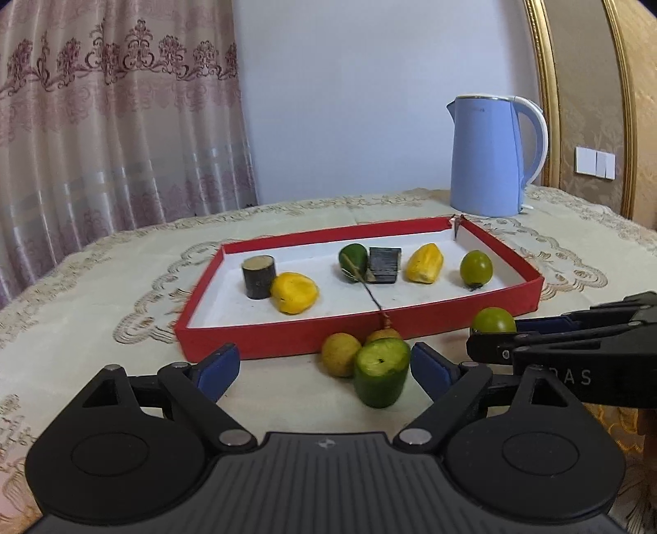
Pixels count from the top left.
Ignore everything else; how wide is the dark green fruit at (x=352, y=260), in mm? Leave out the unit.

30

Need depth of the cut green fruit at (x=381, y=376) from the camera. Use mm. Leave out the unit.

164

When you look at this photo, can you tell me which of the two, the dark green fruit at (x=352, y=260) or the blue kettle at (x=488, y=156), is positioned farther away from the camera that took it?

blue kettle

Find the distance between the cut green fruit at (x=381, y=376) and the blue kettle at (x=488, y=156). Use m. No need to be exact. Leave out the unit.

0.49

